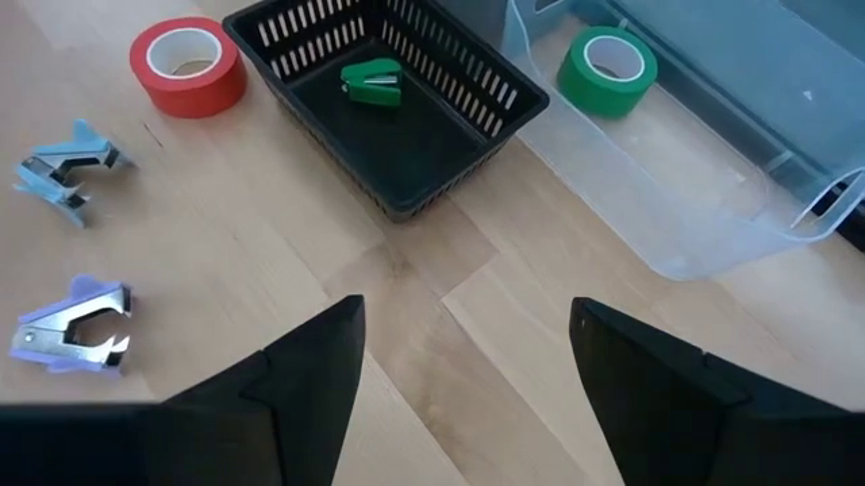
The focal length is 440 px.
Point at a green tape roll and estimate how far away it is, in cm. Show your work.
Pixel: (608, 73)
Edges: (567, 52), (645, 91)
Size in pixels = sqrt((645 - 567)**2 + (91 - 52)**2) = 87 px
Real size ~ 5.7 cm
Depth = focal length * real size / size in pixels = 440 * 5.7 / 87 = 28.8 cm
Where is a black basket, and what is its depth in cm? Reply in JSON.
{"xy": [412, 147], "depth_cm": 28.4}
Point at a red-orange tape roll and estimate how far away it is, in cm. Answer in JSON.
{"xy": [181, 41], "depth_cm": 27.9}
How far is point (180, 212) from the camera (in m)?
0.251
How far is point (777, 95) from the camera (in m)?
0.280
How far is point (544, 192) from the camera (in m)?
0.282
